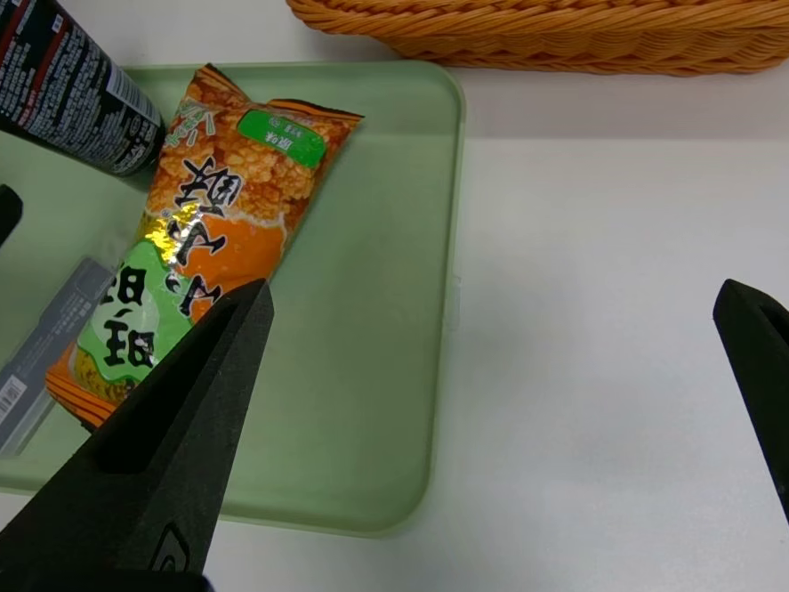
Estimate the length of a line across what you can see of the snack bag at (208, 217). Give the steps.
True span ≈ 20.2 cm
Edge pixels: (90, 423), (276, 100)
Apparent span = √((276 - 90)² + (423 - 100)²) = 373 px
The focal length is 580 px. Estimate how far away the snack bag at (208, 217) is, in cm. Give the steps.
Depth = focal length · true span / apparent span = 580 · 20.2 / 373 = 31.4 cm
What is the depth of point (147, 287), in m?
0.278
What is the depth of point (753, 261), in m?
0.299
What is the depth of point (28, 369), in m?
0.331
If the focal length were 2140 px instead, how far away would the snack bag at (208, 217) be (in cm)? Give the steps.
Depth = focal length · true span / apparent span = 2140 · 20.2 / 373 = 115.9 cm
